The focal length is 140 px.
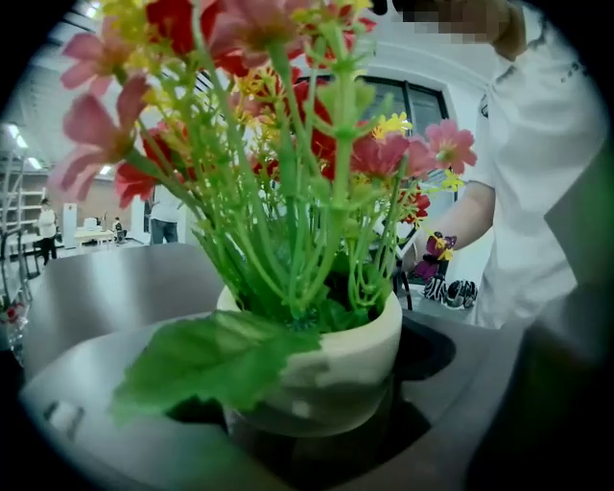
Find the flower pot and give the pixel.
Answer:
(337, 368)

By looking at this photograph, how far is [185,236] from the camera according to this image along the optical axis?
8.045 feet
